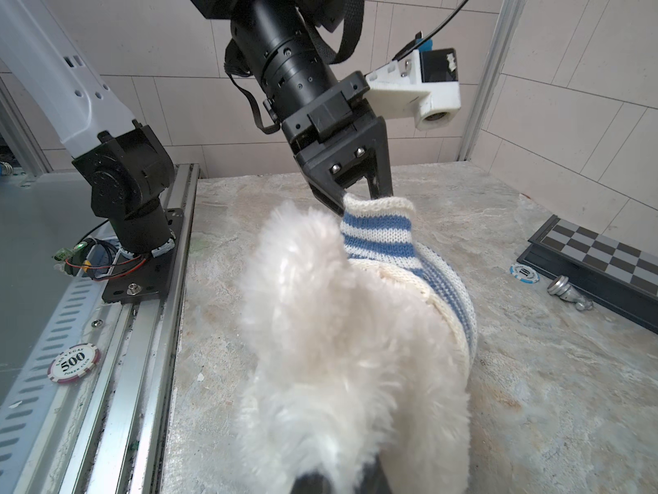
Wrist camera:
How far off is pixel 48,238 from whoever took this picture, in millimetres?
432 millimetres
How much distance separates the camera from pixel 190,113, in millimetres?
620 millimetres
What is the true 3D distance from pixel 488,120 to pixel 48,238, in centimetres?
96.6 centimetres
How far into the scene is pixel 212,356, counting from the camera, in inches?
11.6 inches
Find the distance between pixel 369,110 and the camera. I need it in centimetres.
21.3 centimetres
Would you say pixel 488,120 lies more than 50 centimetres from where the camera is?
Yes
